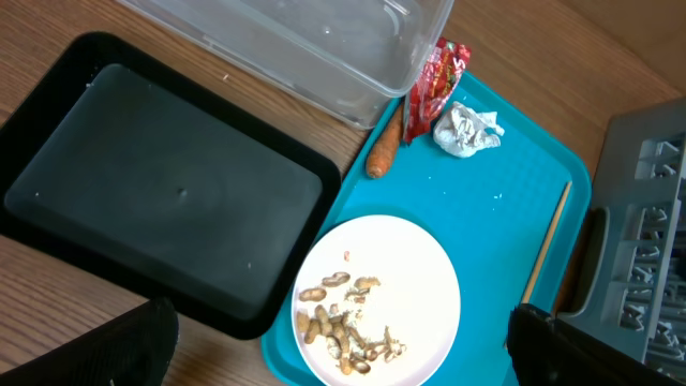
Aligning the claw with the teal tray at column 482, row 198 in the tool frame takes 174 millimetres right and 125 millimetres down.
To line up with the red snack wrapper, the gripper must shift right.
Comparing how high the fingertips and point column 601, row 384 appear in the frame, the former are higher.
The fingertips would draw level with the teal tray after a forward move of 317 millimetres.
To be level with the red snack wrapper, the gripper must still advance 340 millimetres.
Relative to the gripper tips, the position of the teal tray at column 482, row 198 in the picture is higher.
